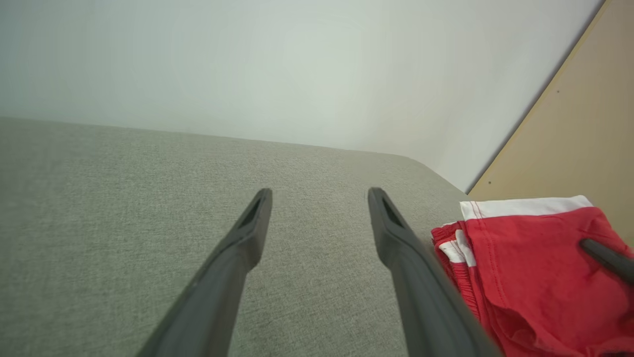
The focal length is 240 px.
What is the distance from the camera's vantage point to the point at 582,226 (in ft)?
0.719

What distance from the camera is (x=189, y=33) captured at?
0.406 meters

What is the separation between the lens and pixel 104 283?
133 millimetres

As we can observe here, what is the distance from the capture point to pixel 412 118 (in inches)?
29.22

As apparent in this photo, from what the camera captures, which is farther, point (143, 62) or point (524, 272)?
point (143, 62)

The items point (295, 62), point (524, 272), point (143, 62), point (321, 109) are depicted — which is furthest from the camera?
point (321, 109)

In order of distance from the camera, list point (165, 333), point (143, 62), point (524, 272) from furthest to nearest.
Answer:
1. point (143, 62)
2. point (524, 272)
3. point (165, 333)

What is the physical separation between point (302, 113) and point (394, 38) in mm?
289

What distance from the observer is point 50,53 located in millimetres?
331

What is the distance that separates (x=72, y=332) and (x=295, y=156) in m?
0.302

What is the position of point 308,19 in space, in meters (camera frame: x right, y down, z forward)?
(-0.012, -0.304, 0.483)

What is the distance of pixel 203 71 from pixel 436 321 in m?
0.503

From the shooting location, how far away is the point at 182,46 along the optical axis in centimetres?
41.0

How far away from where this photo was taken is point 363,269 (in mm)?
218

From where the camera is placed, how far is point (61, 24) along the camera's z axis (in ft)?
1.055

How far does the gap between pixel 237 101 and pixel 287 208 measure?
33.9 centimetres

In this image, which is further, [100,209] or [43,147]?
[43,147]

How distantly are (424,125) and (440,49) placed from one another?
0.726 feet

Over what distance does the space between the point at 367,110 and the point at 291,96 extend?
231 mm

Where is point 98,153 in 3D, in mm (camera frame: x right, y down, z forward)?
(-208, -17, 228)

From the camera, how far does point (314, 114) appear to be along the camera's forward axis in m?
0.603

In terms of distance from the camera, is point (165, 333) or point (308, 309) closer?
point (165, 333)

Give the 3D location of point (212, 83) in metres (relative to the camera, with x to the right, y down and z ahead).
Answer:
(-0.194, -0.168, 0.462)
